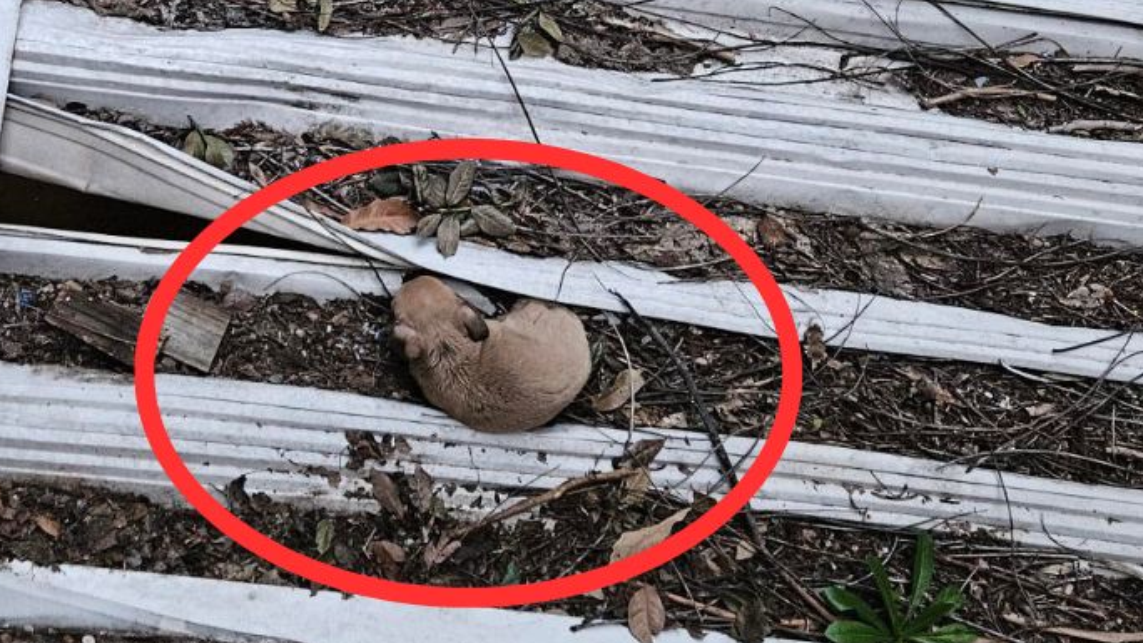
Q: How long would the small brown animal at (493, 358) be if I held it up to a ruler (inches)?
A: That's around 4.0 in.
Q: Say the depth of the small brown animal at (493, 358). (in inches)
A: Depth: 34.0 in.
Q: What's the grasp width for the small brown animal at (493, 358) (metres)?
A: Probably around 0.066 m.
